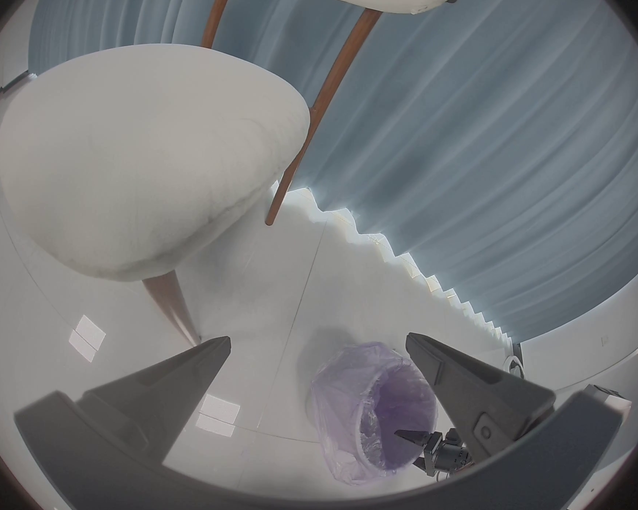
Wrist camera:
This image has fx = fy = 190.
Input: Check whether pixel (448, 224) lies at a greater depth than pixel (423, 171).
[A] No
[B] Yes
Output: [B]
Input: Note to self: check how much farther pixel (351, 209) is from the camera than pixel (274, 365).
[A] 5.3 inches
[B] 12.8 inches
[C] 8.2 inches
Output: [B]
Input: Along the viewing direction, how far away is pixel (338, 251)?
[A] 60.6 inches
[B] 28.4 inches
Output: [B]
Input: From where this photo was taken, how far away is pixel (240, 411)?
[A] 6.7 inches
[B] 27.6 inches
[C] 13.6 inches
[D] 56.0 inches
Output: [C]
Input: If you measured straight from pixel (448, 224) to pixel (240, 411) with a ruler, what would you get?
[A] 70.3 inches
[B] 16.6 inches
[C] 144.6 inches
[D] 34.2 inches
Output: [D]
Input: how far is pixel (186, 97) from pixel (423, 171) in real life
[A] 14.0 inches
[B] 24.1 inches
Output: [B]
